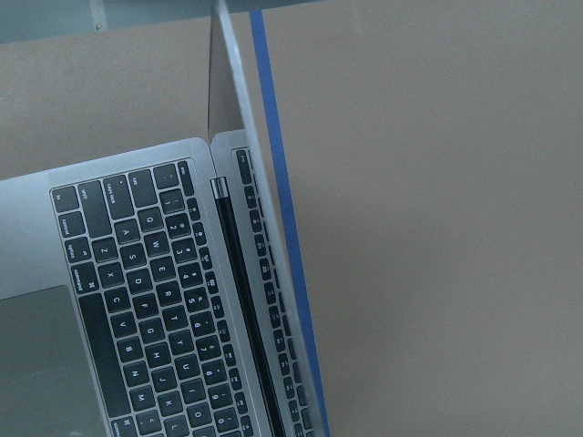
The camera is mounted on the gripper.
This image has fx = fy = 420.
Q1. How far into the scene is point (421, 96), counting from the camera (inches)? Return JSON.
A1. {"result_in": 13.5}

Q2. Camera distance of point (342, 189) (inches)? Return JSON.
A2. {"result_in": 13.4}

Q3. How far into the scene is point (78, 330), counting from the camera (inches)? Return JSON.
A3. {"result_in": 12.4}

Q4. Camera-to-point (315, 318) range (inches)? Return JSON.
A4. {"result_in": 13.4}

Q5. Point (54, 352) is how far from the camera (inches)? Return JSON.
A5. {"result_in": 12.4}

